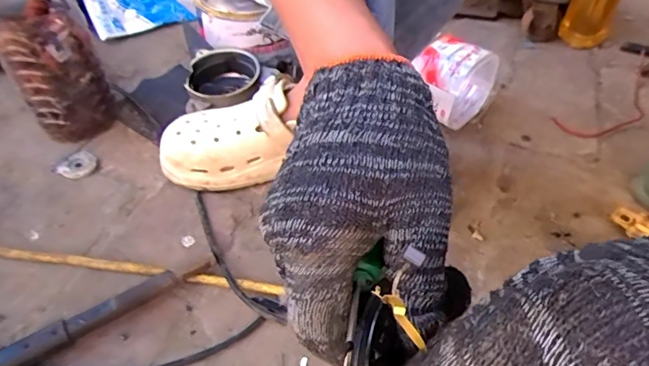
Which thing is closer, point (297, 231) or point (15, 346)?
point (297, 231)

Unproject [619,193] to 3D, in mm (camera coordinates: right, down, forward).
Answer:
(336, 12, 538)

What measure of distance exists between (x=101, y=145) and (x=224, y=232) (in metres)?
0.219

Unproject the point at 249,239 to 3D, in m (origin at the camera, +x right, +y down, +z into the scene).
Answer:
(-0.078, 0.059, 0.495)

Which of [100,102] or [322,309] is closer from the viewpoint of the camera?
[322,309]

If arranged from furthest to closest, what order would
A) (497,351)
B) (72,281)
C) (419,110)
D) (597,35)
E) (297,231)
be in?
(597,35) → (72,281) → (419,110) → (297,231) → (497,351)

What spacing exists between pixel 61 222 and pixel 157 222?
0.102 meters

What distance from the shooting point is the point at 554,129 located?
609 millimetres

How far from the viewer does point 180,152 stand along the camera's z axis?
19.66 inches

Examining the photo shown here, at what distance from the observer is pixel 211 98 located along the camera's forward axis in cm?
58.9

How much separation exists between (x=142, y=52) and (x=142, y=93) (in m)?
0.115

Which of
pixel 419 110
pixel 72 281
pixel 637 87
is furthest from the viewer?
pixel 637 87

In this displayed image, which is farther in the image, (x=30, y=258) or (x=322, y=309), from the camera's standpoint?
(x=30, y=258)

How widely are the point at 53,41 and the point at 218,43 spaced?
0.686ft

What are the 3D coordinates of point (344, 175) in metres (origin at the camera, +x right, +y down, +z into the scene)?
(0.007, -0.003, 0.178)

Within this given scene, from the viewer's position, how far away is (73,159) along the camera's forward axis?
1.798 feet

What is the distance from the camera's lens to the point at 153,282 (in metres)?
0.432

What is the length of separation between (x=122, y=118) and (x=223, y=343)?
1.134 feet

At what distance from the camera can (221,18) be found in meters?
0.616

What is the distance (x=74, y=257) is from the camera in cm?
46.3

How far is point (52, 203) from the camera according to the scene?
1.708ft

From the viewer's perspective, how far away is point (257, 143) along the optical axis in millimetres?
499

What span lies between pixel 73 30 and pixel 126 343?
339 mm
